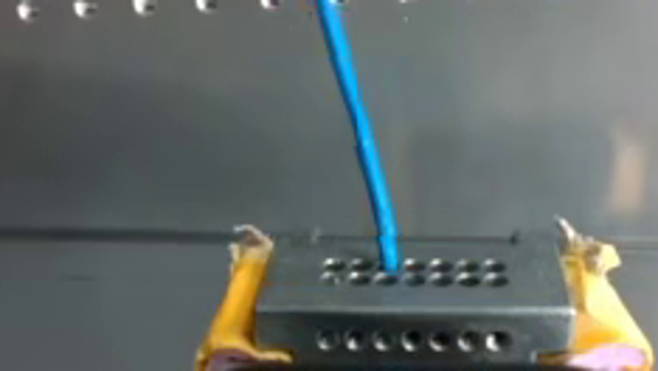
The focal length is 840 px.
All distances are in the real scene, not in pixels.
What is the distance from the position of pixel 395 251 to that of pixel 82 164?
0.589 feet

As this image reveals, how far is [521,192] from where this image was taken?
23.3 centimetres

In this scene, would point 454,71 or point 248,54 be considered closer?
point 454,71

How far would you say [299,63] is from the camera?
24.9cm

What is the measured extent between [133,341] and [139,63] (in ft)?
0.301

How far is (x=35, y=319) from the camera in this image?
29.8 cm

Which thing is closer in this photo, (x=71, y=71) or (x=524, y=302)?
(x=524, y=302)

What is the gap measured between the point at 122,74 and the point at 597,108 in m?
0.144

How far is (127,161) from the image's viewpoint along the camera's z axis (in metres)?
0.275

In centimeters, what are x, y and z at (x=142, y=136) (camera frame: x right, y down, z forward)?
(-5.8, -1.5, 27.2)

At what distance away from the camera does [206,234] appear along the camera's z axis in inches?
10.63

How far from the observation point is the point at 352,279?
120 mm

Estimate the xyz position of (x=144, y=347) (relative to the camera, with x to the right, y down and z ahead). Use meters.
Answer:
(-0.061, 0.054, 0.286)

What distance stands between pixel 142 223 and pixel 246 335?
167 millimetres

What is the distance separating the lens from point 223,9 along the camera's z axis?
25.4 cm

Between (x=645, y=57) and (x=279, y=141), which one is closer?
(x=645, y=57)

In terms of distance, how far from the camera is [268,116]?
25.5cm

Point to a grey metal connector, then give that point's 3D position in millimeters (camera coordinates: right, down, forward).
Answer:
(423, 324), at (13, 19, 112)
